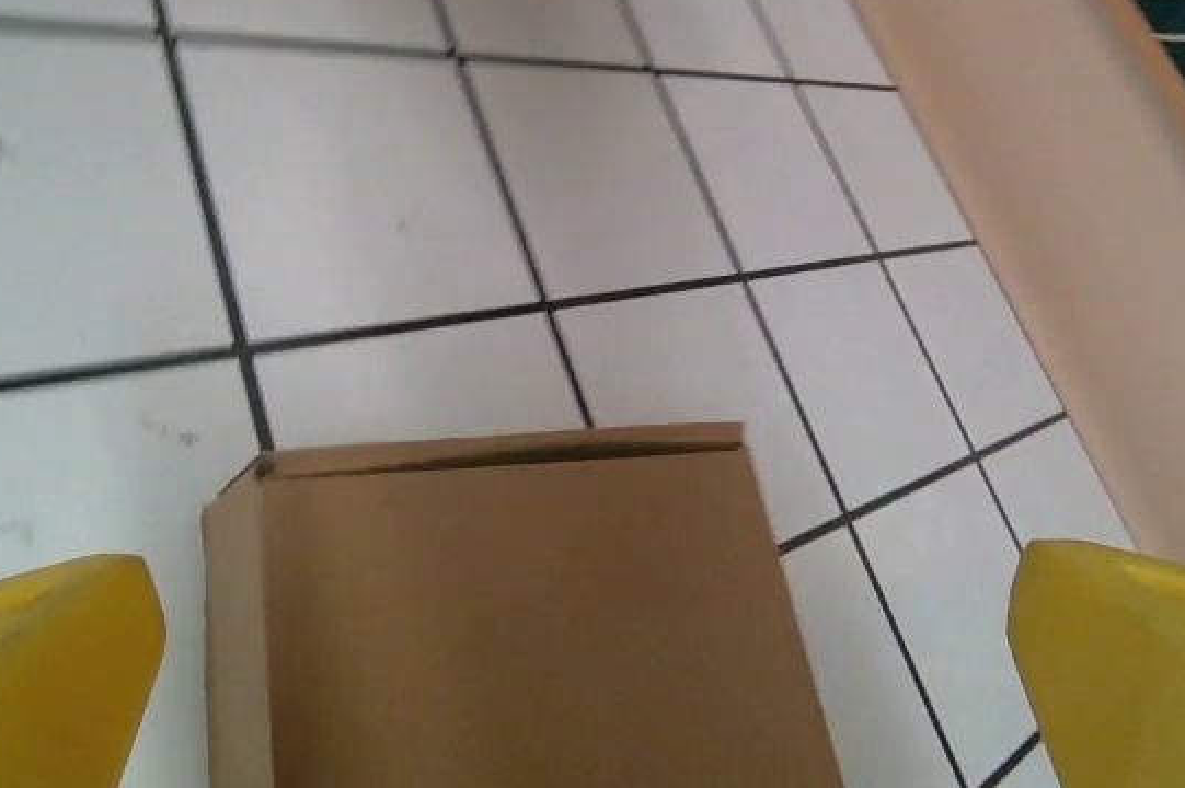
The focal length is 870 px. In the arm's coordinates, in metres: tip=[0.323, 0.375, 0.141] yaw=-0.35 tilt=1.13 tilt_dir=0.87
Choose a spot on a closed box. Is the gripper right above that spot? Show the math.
Closed box: at (520, 618)
Spot straight below the gripper: (295, 680)
Error right in the image ≈ 0.048 m
Error up in the image ≈ 0.015 m
Image right, in the arm's axes = (cos(yaw), sin(yaw)) = (cos(-0.35), sin(-0.35)) = (0.939, -0.343)
Image up, in the arm's axes = (-sin(yaw), cos(yaw)) = (0.343, 0.939)
Move = error right × image right + error up × image up = 0.048 × (0.939, -0.343) + 0.015 × (0.343, 0.939) = (0.050, -0.002) m
Goal = tip + move = (0.323, 0.375) + (0.050, -0.002) = (0.373, 0.373) m
Length of the move = √(0.050² + (-0.002)²) = 0.050 m
Lined up (within 0.02 m)? 0.050 ≥ 0.02, so no
